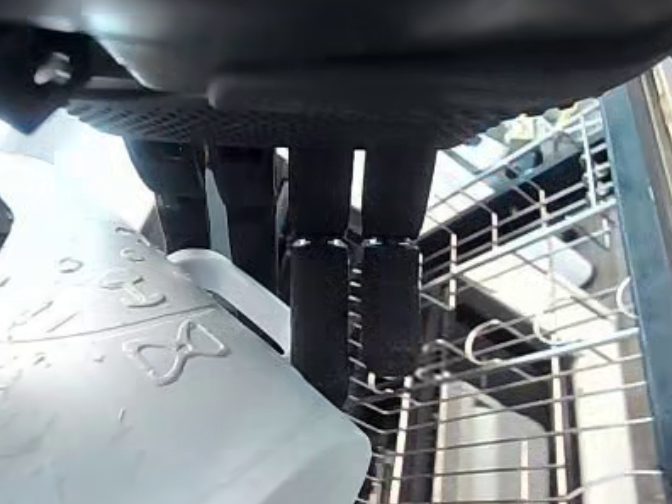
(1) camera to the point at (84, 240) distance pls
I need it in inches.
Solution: 4.3
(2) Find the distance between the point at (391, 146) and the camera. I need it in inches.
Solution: 3.7
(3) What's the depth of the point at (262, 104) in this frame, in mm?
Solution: 65
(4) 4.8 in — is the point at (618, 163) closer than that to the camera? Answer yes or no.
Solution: no
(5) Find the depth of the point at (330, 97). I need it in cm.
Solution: 6.4
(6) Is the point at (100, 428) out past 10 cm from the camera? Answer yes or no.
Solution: no
